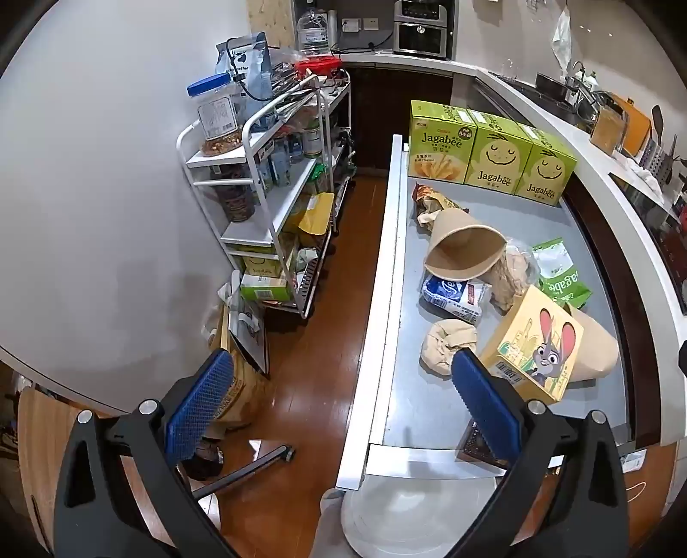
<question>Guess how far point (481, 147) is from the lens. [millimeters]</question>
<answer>Roughly 335 millimeters from the viewpoint.</answer>
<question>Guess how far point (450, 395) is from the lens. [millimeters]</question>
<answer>Roughly 217 millimeters from the viewpoint.</answer>
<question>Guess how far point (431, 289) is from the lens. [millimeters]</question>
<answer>Roughly 256 millimeters from the viewpoint.</answer>
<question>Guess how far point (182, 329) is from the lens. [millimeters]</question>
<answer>Roughly 576 millimeters from the viewpoint.</answer>
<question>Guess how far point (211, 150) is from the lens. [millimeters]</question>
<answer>Roughly 453 millimeters from the viewpoint.</answer>
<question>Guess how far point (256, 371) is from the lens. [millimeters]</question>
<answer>Roughly 797 millimeters from the viewpoint.</answer>
